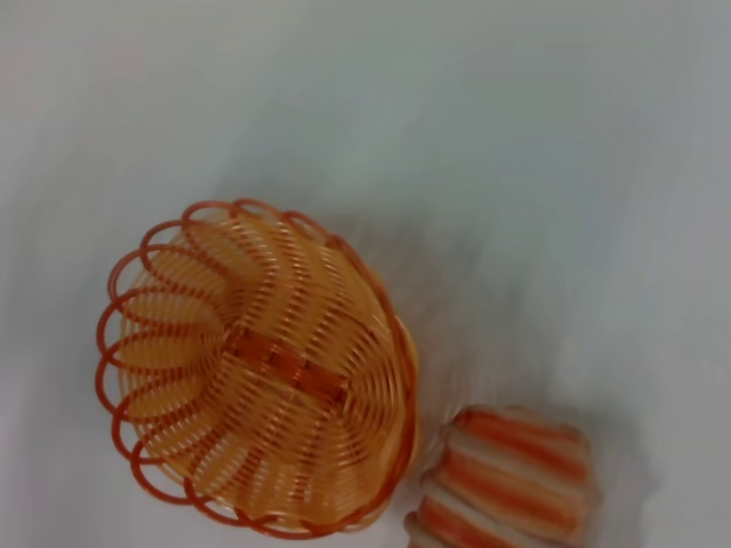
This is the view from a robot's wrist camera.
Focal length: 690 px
The range from the camera to the point at [487, 289] is 29.5 centimeters.
From where the picture was taken, the point at [193, 148] is about 42.5 centimeters away.
Relative to the camera, the point at [207, 186] sits at a depth of 40.3 centimeters.
The point at [46, 123] appears at a camera distance of 51.9 centimeters.
The extra depth of the point at [112, 148] over the point at [476, 277] is 17.0 centimeters.
In this image, the depth of the point at [600, 295] is roughly 27.1 centimeters.
The segment joining the point at [193, 148] and the point at [46, 123] has a length of 16.7 centimeters.
